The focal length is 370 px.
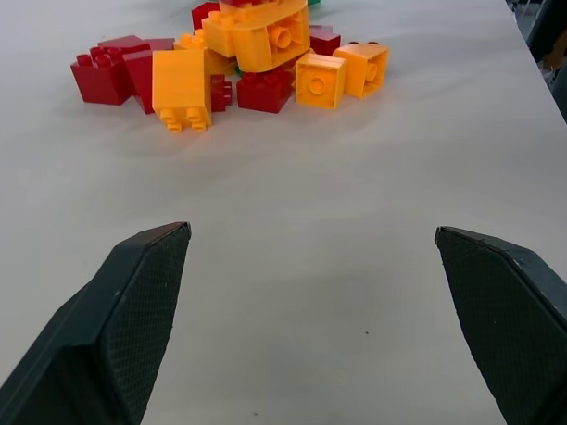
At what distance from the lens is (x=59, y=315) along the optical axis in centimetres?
6.1

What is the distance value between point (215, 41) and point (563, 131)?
0.233m

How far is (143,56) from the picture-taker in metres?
0.230

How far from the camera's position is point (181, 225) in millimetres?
98

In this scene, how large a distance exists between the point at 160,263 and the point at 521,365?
0.074m

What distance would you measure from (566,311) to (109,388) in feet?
0.255

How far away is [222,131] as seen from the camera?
24.1cm

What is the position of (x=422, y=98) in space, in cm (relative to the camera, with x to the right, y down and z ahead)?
(10.1, -8.4, 26.5)

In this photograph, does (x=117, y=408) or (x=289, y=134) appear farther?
(x=289, y=134)

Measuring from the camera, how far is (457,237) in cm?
9.2

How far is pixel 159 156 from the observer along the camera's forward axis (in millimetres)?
222

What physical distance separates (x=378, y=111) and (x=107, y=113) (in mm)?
189

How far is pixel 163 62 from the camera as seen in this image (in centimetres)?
21.7

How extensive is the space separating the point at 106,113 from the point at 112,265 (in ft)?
0.730

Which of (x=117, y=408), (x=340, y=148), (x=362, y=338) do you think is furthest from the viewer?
(x=340, y=148)

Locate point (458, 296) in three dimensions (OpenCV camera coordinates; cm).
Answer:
(4.4, 2.1, 9.1)

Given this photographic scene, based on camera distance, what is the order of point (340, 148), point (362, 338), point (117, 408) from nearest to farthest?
point (117, 408), point (362, 338), point (340, 148)

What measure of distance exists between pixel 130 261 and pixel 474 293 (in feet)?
0.246

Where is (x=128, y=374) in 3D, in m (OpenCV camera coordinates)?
(-0.028, 0.029, 0.064)

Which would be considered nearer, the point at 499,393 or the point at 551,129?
the point at 499,393

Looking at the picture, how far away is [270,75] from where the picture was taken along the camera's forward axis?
24.3cm

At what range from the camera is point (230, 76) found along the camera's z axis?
278 mm
